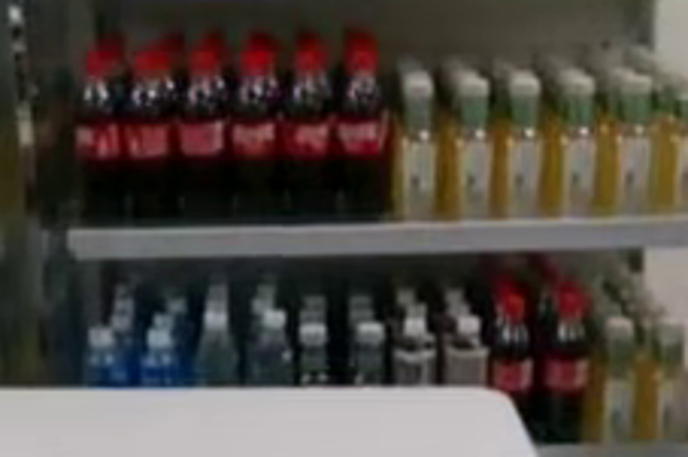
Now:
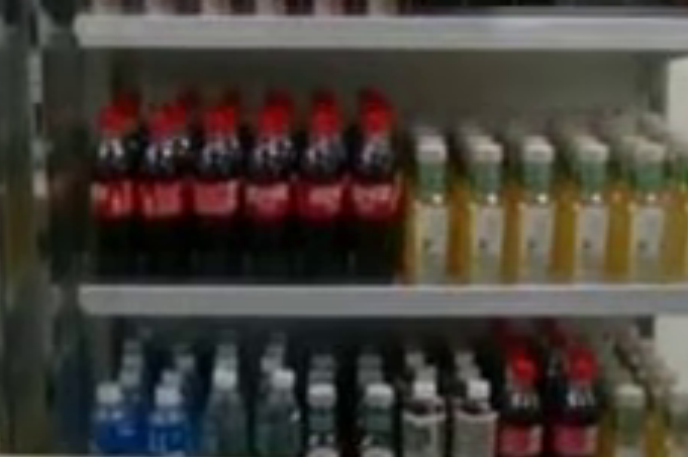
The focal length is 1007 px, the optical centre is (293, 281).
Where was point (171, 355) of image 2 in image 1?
[162, 299]
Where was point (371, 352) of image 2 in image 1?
[361, 291]
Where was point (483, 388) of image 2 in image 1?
[473, 324]
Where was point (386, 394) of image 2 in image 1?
[377, 332]
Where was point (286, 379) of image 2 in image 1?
[277, 320]
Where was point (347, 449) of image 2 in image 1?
[338, 387]
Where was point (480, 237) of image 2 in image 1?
[468, 173]
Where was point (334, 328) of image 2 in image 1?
[324, 267]
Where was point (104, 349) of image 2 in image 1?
[95, 294]
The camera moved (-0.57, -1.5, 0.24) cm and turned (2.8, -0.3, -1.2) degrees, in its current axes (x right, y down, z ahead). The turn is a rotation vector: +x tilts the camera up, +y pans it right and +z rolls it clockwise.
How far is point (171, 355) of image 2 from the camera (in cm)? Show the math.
In image 1: (162, 299)
Lens distortion: small
Without the rotation = (162, 299) rotated by (-2.8, 0.3, 1.2) degrees = (166, 346)
Disparity in y = 346 − 355 = -9 px, too small to triangulate
Estimated depth ≈ 155.6 cm
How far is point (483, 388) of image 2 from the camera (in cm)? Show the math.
In image 1: (473, 324)
Lens distortion: small
Without the rotation = (473, 324) rotated by (-2.8, 0.3, 1.2) degrees = (478, 377)
Disparity in y = 377 − 388 = -11 px
Pixels from centre = 377 − 281 = 96 px
Depth = (focal length × move down − pixels from centre × move ahead) / disparity = (1007 × (-1.5) − 96 × 0.24) / (-11) = (-1510.5 − 23.04) / (-11) = -1533.54 / (-11) = 139.4 cm
